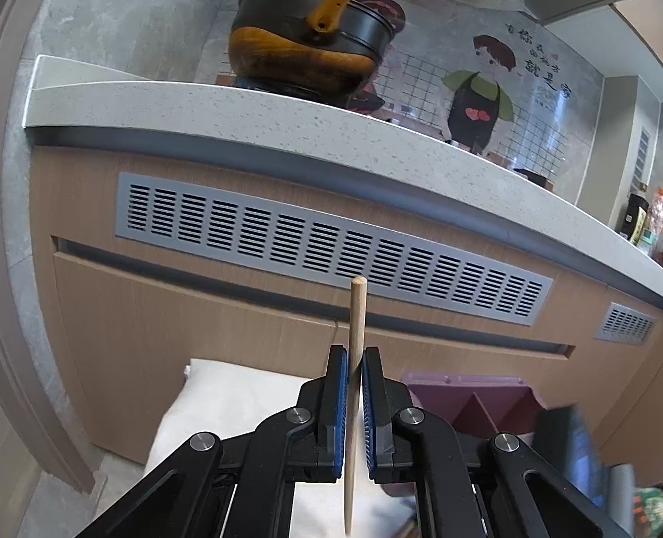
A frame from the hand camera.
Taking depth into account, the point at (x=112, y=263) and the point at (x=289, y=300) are 252 mm apart.
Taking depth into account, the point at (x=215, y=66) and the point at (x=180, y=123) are 662 mm apart.
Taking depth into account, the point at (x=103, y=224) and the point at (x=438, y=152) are 400 mm apart.
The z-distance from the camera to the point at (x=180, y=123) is 256 mm.
